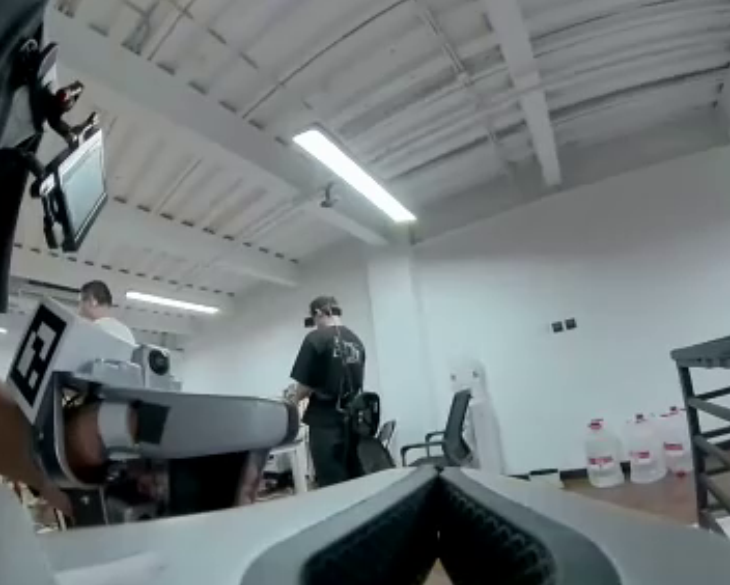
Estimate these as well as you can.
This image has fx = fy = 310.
Input: The spot at pixel (422, 260) vs the spot at pixel (328, 411): is the first one nearer the camera? Answer yes or no.
Output: No
Input: The spot at pixel (355, 463) vs the spot at pixel (633, 297): is the first one nearer the camera? Answer yes or no.
Output: Yes
Input: How far off is the spot at pixel (448, 459) from whoever took this picture (m)? No need to be exact. Tell me briefly.
Output: Somewhere near 2.0m.
Input: Range to the spot at pixel (614, 254) (m)? No need to be exact. Tell me briefly.
Output: 2.1m.
Input: Depth of the spot at pixel (695, 181) from the viewer (m)? No need to be exact. Tell me briefly.
Output: 1.7m from the camera.
Input: Not the pixel distance, the real one: how far is the spot at pixel (448, 459) from the spot at pixel (422, 260) (m)? No need to be exact. Tell me briefly.
Output: About 2.0m.
